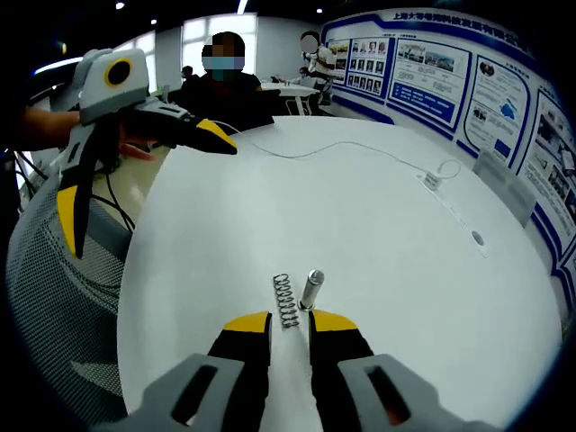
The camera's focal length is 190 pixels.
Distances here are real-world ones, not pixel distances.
As the crow flies, the spot at pixel (410, 187) to the spot at pixel (330, 251) is 268mm.
In the comparison between the spot at pixel (281, 276) and the spot at pixel (286, 123), the closer to the camera is the spot at pixel (281, 276).
From the spot at pixel (207, 163) to the spot at pixel (220, 166) it is 39mm.
